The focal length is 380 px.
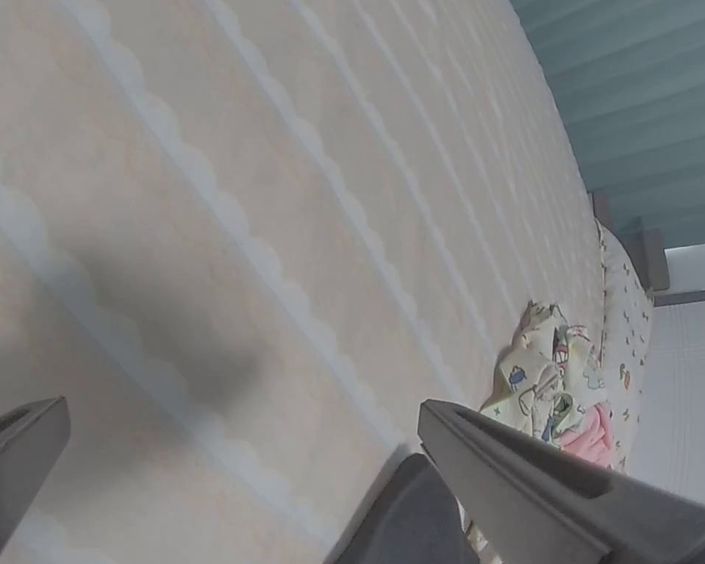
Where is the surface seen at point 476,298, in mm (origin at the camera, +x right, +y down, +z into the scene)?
(123, 18, 387)

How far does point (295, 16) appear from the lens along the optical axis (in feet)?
0.704

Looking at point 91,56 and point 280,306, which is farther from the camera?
point 280,306

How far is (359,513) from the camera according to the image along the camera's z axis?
23.9cm

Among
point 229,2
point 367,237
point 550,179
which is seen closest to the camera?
point 229,2

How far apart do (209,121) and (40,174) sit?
85mm

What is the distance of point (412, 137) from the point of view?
1.024 ft

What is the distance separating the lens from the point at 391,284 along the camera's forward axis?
0.270 meters

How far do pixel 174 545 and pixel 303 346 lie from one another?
114 mm

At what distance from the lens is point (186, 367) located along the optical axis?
150mm

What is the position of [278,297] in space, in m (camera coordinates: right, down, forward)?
(-0.036, 0.008, 0.192)

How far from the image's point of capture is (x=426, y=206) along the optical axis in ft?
1.044

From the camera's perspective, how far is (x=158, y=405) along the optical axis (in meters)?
0.139

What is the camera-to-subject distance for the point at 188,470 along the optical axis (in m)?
0.148

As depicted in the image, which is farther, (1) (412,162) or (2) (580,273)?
(2) (580,273)

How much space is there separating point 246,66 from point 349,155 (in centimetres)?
8.9

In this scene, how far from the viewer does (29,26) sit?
9.3 cm

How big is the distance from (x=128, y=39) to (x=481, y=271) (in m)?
0.370

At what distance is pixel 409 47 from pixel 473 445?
36.0cm

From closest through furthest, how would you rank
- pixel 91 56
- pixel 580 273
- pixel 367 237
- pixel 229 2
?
pixel 91 56 < pixel 229 2 < pixel 367 237 < pixel 580 273

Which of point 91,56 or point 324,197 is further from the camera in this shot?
point 324,197

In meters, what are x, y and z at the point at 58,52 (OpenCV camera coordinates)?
(-0.114, -0.092, 0.104)

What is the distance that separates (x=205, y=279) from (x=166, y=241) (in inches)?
0.97
